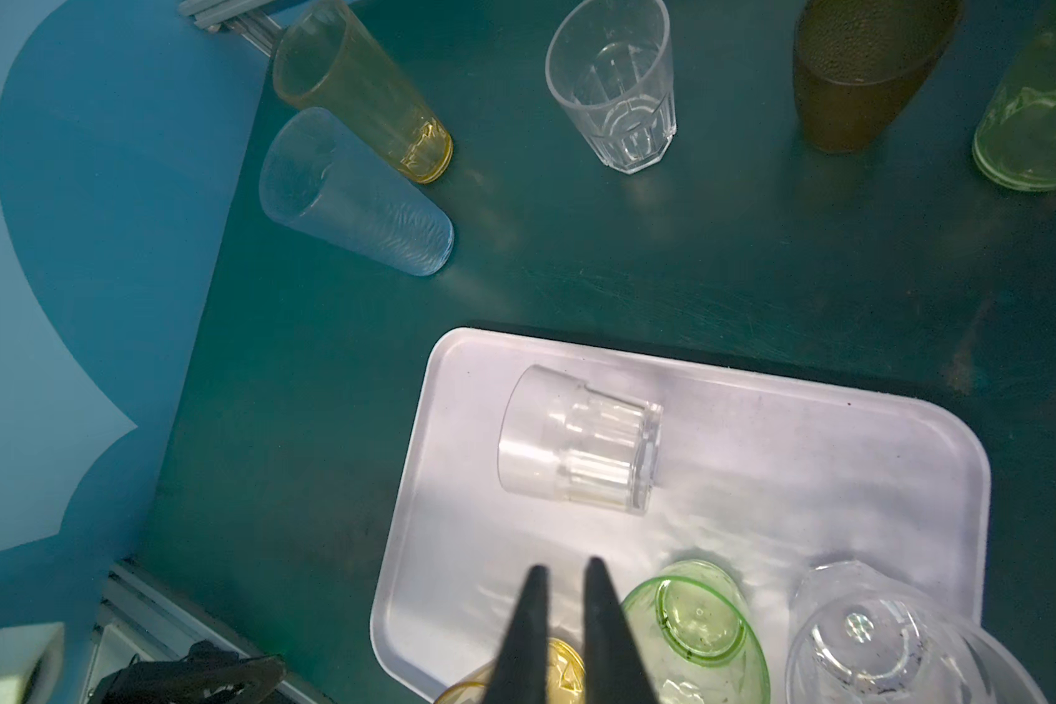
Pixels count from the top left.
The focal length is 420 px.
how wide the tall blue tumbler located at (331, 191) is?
The tall blue tumbler located at (331, 191) has a width of 7.3 cm.
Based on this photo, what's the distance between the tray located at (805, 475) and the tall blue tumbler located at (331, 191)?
The distance of the tray located at (805, 475) from the tall blue tumbler located at (331, 191) is about 35.8 cm.
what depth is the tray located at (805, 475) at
The tray located at (805, 475) is at a depth of 26.0 cm.
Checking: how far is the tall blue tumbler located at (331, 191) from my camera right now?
By my estimate, the tall blue tumbler located at (331, 191) is 29.0 cm from the camera.
